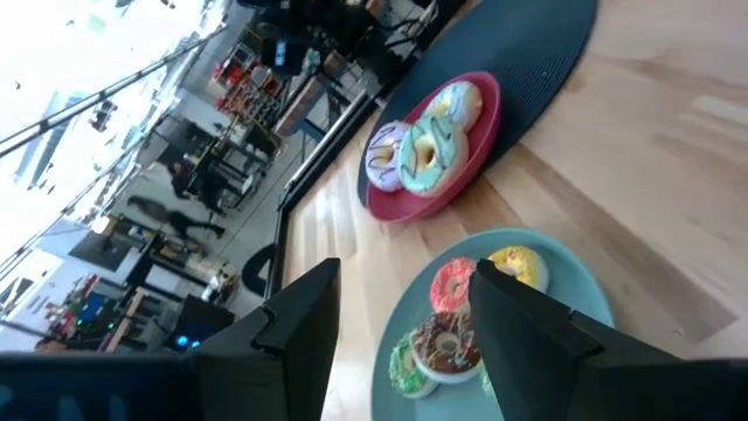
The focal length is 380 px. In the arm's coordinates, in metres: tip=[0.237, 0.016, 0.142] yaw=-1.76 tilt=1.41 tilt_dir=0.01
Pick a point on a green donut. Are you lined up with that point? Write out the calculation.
Green donut: at (409, 380)
Where the gripper would land, going straight down: below the picture
Error right in the picture ≈ -0.128 m
Error up in the picture ≈ 0.076 m
Picture right, in the arm's axes = (cos(yaw), sin(yaw)) = (cos(-1.76), sin(-1.76)) = (-0.188, -0.982)
Picture up, in the arm's axes = (-sin(yaw), cos(yaw)) = (0.982, -0.188)
Move = error right * picture right + error up * picture up = -0.128 * (-0.188, -0.982) + 0.076 * (0.982, -0.188) = (0.099, 0.111) m
Target = tip + move = (0.237, 0.016) + (0.099, 0.111) = (0.336, 0.127) m
Distance to move = sqrt(0.099^2 + 0.111^2) = 0.149 m
Lined up (within 0.02 m)? 0.149 >= 0.02, so no
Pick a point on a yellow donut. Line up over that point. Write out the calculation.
Yellow donut: at (516, 259)
Where the gripper would land, going straight down: below the picture
Error right in the picture ≈ -0.017 m
Error up in the picture ≈ 0.112 m
Picture right, in the arm's axes = (cos(yaw), sin(yaw)) = (cos(-1.76), sin(-1.76)) = (-0.188, -0.982)
Picture up, in the arm's axes = (-sin(yaw), cos(yaw)) = (0.982, -0.188)
Move = error right * picture right + error up * picture up = -0.017 * (-0.188, -0.982) + 0.112 * (0.982, -0.188) = (0.113, -0.004) m
Target = tip + move = (0.237, 0.016) + (0.113, -0.004) = (0.350, 0.012) m
Distance to move = sqrt(0.113^2 + (-0.004)^2) = 0.113 m
Already lined up (within 0.02 m)? 0.113 >= 0.02, so no
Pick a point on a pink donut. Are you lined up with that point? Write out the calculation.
Pink donut: at (450, 282)
Where the gripper would land, going straight down: below the picture
Error right in the picture ≈ -0.073 m
Error up in the picture ≈ 0.131 m
Picture right, in the arm's axes = (cos(yaw), sin(yaw)) = (cos(-1.76), sin(-1.76)) = (-0.188, -0.982)
Picture up, in the arm's axes = (-sin(yaw), cos(yaw)) = (0.982, -0.188)
Move = error right * picture right + error up * picture up = -0.073 * (-0.188, -0.982) + 0.131 * (0.982, -0.188) = (0.142, 0.047) m
Target = tip + move = (0.237, 0.016) + (0.142, 0.047) = (0.379, 0.063) m
Distance to move = sqrt(0.142^2 + 0.047^2) = 0.150 m
Lined up (within 0.02 m)? 0.150 >= 0.02, so no
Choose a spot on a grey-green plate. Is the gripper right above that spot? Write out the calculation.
Grey-green plate: at (456, 402)
Where the gripper would land, going straight down: below the picture
Error right in the picture ≈ -0.104 m
Error up in the picture ≈ 0.056 m
Picture right, in the arm's axes = (cos(yaw), sin(yaw)) = (cos(-1.76), sin(-1.76)) = (-0.188, -0.982)
Picture up, in the arm's axes = (-sin(yaw), cos(yaw)) = (0.982, -0.188)
Move = error right * picture right + error up * picture up = -0.104 * (-0.188, -0.982) + 0.056 * (0.982, -0.188) = (0.075, 0.092) m
Target = tip + move = (0.237, 0.016) + (0.075, 0.092) = (0.312, 0.108) m
Distance to move = sqrt(0.075^2 + 0.092^2) = 0.119 m
Lined up (within 0.02 m)? 0.119 >= 0.02, so no
